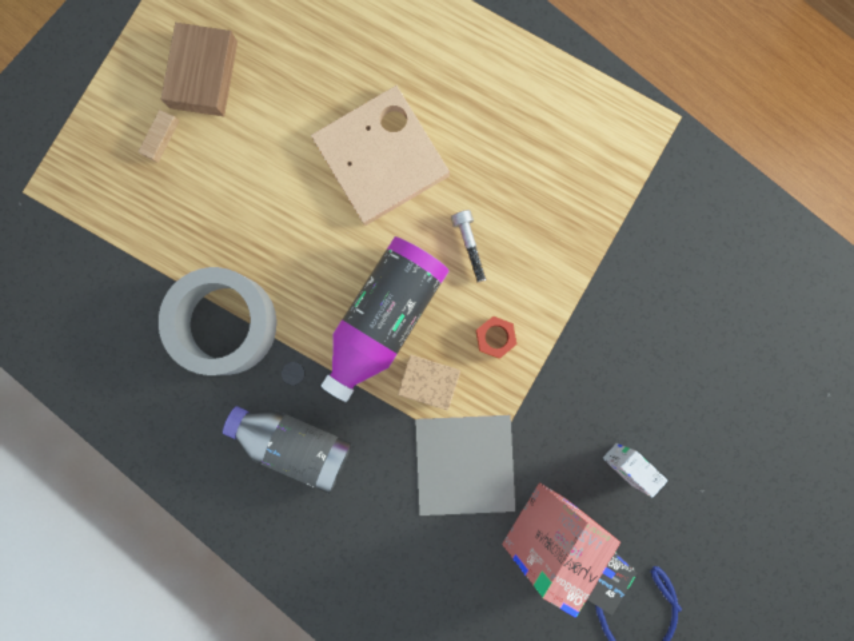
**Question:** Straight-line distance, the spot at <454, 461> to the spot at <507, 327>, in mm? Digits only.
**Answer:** 150

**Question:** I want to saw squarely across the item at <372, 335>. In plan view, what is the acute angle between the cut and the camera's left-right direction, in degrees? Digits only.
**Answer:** 32

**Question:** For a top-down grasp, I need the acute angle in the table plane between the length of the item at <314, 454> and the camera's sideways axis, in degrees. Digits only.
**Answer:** 23

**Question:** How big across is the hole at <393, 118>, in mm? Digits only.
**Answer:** 30

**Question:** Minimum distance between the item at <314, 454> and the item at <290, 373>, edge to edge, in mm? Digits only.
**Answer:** 32

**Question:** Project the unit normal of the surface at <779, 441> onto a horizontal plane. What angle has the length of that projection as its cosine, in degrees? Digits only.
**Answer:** 90

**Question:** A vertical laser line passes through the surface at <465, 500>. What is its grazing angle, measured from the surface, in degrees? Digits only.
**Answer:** 90

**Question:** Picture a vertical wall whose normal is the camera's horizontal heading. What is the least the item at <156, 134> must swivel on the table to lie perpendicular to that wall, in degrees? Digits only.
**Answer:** 26

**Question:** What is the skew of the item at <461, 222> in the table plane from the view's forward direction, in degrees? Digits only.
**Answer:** 17

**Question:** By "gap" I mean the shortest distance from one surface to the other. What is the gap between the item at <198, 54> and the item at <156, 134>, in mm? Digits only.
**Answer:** 8

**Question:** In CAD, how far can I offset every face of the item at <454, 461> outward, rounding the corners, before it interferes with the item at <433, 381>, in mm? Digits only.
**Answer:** 14

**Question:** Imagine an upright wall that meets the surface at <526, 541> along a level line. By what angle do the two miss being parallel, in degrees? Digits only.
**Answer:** 11

